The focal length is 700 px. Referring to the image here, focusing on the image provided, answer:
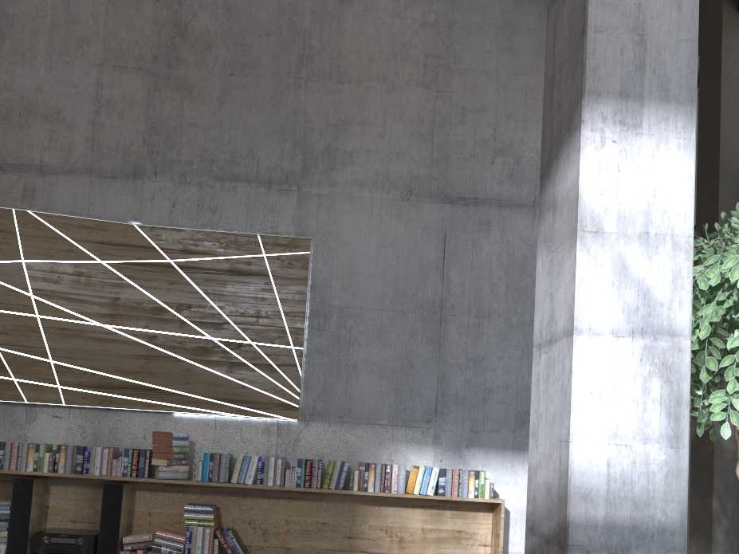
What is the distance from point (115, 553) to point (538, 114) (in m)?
4.99

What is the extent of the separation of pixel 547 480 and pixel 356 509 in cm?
324

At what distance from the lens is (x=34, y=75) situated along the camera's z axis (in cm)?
612

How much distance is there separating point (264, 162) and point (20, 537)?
355 centimetres

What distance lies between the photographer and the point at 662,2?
267 centimetres

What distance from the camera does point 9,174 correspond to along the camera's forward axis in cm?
591

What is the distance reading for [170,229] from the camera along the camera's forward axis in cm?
584

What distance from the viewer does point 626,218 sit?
2.49m

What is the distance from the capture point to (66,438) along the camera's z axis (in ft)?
17.9

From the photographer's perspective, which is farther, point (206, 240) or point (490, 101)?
point (490, 101)

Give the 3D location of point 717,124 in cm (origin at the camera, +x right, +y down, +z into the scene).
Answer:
(237, -102, 502)

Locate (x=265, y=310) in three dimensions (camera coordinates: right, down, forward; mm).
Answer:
(-852, 277, 5751)

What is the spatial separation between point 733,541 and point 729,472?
44cm

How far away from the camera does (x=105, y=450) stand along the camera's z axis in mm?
5173

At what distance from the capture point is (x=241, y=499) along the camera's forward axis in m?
5.41

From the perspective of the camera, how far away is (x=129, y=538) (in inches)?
199

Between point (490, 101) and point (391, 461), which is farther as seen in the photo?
point (490, 101)

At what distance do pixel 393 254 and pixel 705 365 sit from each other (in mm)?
3701

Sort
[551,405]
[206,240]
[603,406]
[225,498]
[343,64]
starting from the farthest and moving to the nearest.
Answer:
1. [343,64]
2. [206,240]
3. [225,498]
4. [551,405]
5. [603,406]

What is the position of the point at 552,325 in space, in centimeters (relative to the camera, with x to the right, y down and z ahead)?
(69, 18, 264)

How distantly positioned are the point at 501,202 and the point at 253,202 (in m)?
2.09

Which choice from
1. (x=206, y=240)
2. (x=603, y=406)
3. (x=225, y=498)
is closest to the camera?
(x=603, y=406)
